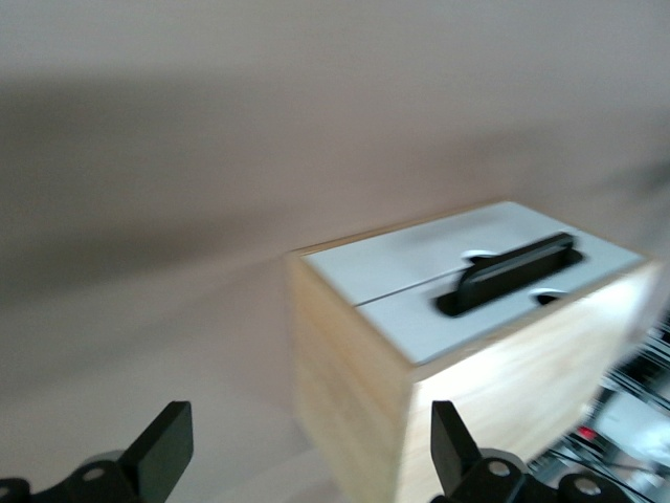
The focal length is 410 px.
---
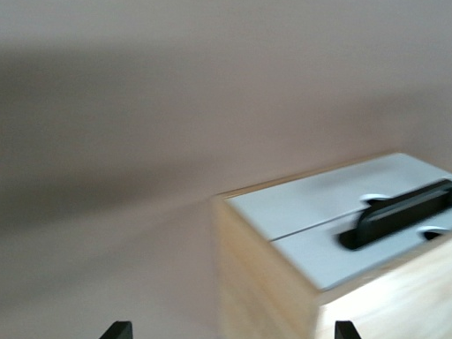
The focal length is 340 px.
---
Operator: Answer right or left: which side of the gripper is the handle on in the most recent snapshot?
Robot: Right
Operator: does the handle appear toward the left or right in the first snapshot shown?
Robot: Right
